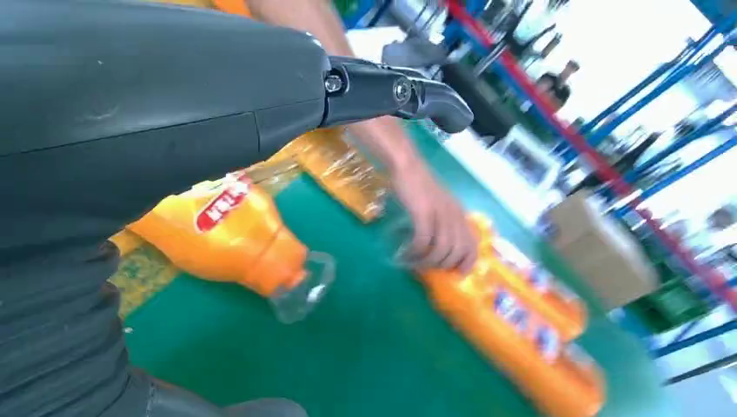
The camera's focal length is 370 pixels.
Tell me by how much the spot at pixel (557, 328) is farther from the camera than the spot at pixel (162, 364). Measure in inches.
approx. 10.4 inches
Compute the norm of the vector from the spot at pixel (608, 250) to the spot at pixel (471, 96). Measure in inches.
approx. 19.5 inches
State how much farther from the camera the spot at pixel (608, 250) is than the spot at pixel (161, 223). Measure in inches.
approx. 22.3 inches
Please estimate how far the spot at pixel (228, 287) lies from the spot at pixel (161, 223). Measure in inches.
approx. 2.9 inches
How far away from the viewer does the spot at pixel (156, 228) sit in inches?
approx. 10.3 inches
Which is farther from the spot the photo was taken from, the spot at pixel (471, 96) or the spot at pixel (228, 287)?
the spot at pixel (471, 96)
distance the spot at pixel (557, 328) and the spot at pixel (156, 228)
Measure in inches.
approx. 19.3 inches
